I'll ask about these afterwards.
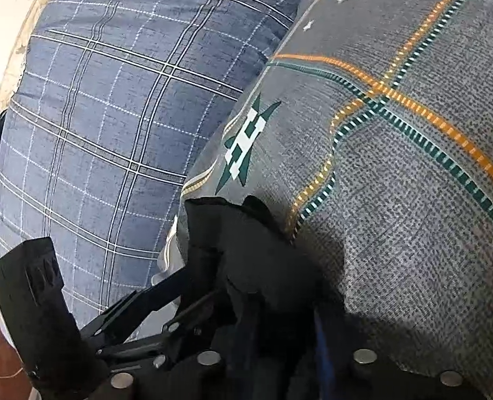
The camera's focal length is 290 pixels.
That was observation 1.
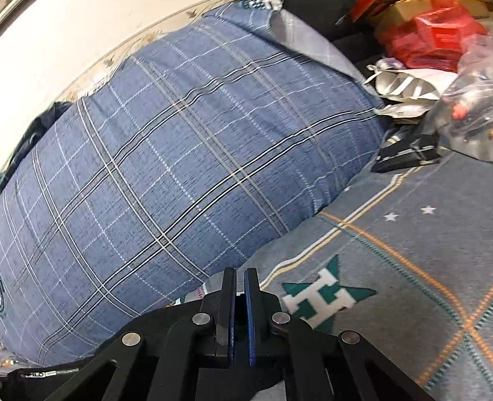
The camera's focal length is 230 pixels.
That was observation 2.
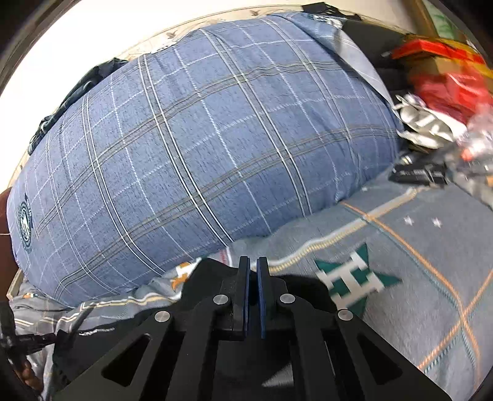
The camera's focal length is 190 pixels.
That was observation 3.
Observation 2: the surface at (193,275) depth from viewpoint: 35.2 cm
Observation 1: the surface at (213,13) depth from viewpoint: 35.8 cm
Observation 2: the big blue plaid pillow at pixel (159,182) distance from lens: 33.7 cm
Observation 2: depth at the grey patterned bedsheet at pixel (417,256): 16.5 cm
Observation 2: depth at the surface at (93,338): 32.6 cm
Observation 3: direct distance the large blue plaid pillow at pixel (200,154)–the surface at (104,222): 22.5 cm
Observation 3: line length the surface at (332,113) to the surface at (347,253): 25.5 cm
